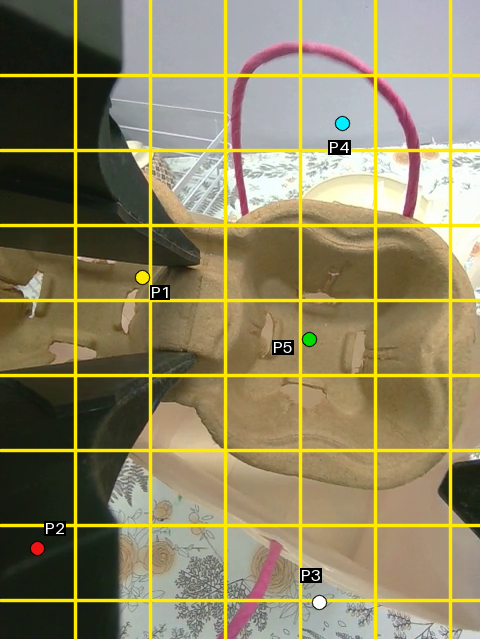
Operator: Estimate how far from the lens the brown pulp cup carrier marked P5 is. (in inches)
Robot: 7.3
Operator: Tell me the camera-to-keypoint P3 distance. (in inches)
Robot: 13.3
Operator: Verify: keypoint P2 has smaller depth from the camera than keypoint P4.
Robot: Yes.
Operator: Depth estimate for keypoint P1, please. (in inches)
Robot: 6.6
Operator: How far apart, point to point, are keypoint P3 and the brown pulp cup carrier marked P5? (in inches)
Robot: 11.3
